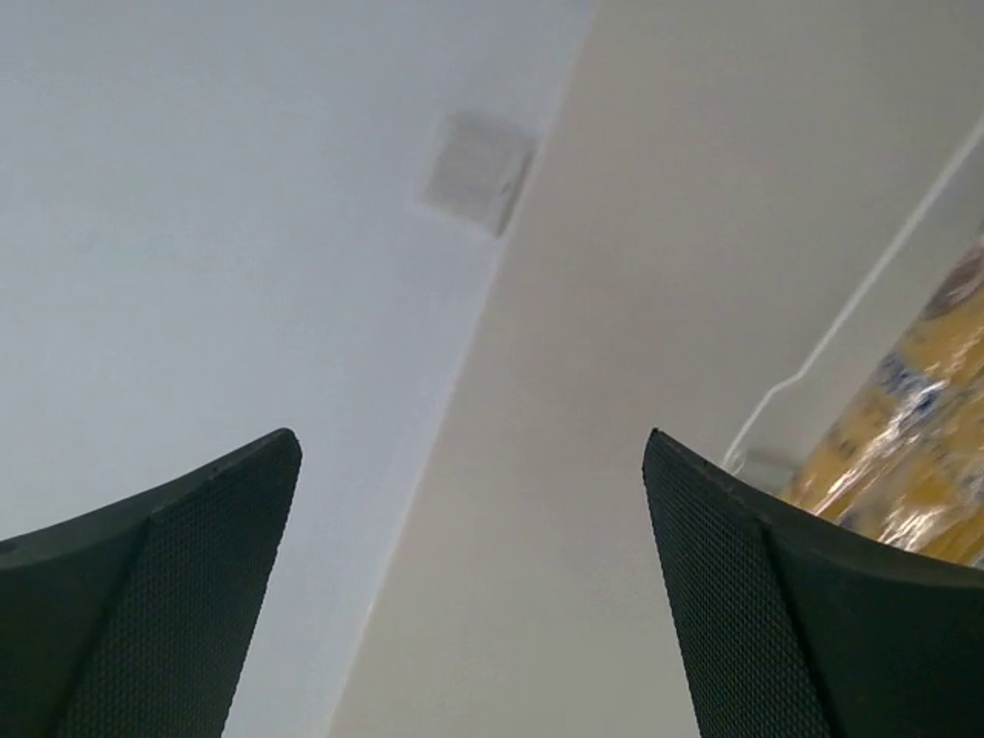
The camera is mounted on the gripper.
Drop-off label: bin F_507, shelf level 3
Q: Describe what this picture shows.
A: Two dark gripper fingers are spread apart over a pale, blurry scene with a small whitish square shape near the top and a shiny yellow wrapped item on the right.
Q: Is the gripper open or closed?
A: The gripper is open.
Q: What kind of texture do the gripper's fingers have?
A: A fine, bumpy grid
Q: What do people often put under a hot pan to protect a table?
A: A trivet
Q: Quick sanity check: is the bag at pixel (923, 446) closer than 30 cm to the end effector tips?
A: Yep.
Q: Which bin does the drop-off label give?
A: F_507
